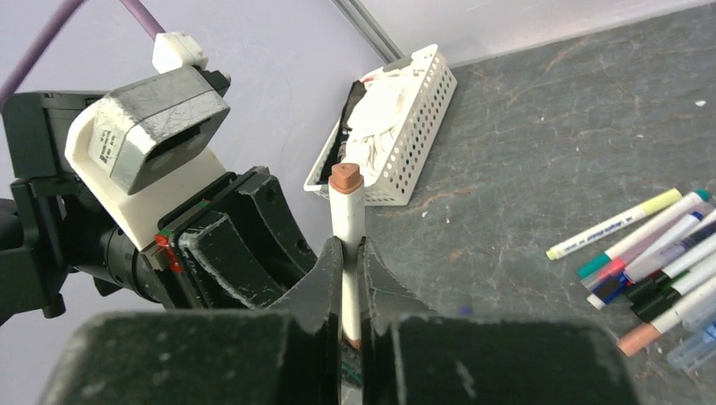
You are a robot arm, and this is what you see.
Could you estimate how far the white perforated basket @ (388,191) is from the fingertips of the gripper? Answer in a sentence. Distance from the claw tips to the white perforated basket is estimated at 40.7cm.
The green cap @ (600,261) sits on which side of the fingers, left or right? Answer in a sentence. Compared with the jaws, the green cap @ (600,261) is off to the right.
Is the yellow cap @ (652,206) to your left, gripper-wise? No
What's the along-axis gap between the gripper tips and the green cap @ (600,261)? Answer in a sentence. Counting only the direction the gripper points, the green cap @ (600,261) is ahead of the jaw tips by 8.9cm.
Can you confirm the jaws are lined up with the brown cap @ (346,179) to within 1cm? No
